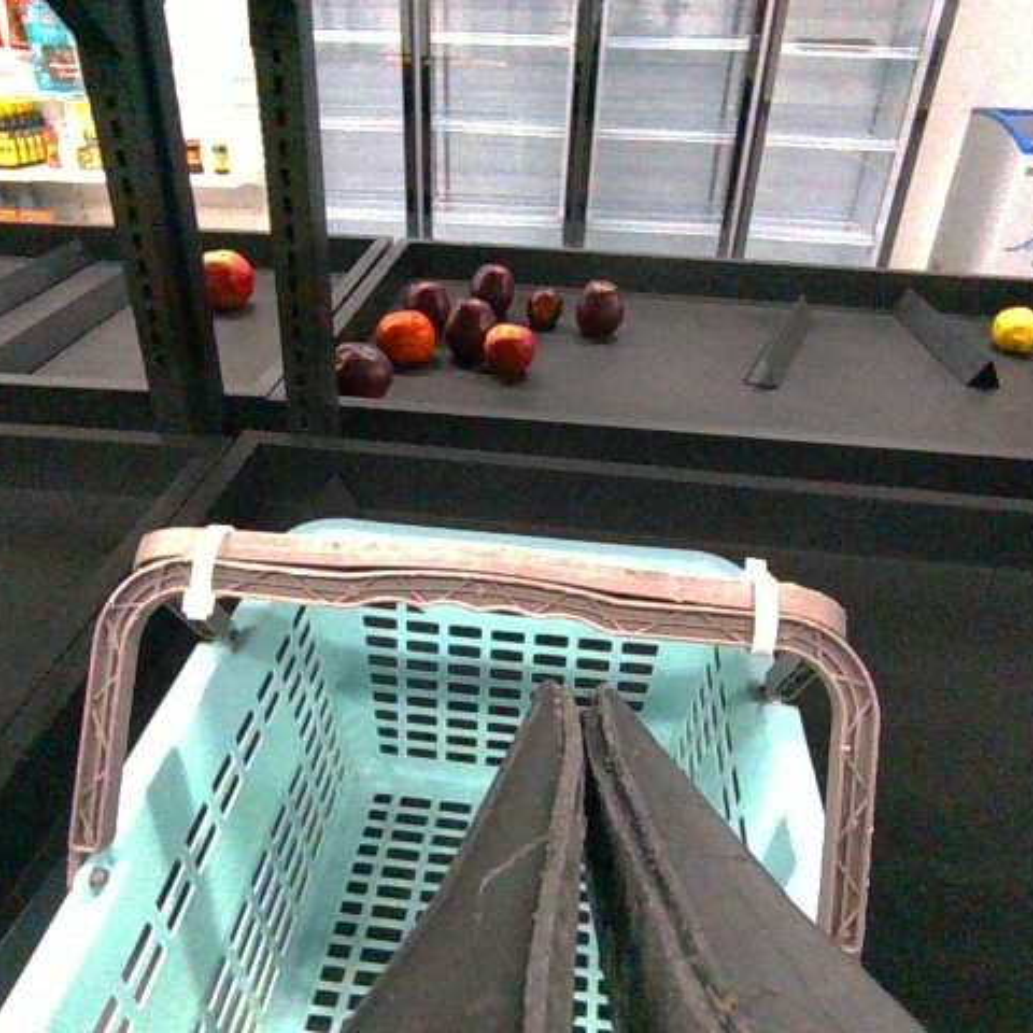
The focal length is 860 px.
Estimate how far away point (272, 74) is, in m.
0.742
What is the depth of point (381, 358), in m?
1.177
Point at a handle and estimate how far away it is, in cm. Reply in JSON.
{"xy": [614, 597], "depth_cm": 30.7}
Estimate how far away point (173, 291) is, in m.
0.866
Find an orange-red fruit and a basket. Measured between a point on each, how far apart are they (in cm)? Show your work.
Orange-red fruit: pixel (403, 334), depth ≈ 132.9 cm
Basket: pixel (304, 784), depth ≈ 52.3 cm
Difference across the image ≈ 45.5 cm
Depth difference = 132.9 − 52.3 = 80.6 cm
Total distance = √(difference across the image² + depth difference²) = √(45.5² + 80.6²) = 92.6 cm
